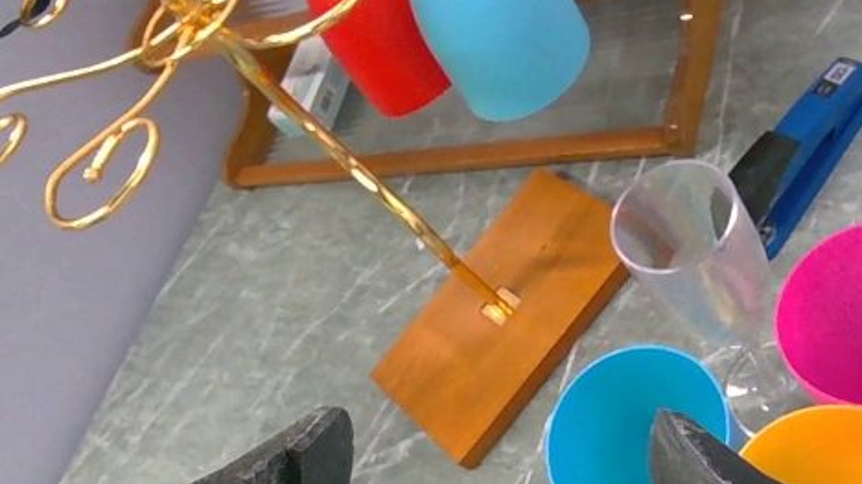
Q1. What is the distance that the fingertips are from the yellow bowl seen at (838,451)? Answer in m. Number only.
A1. 0.216

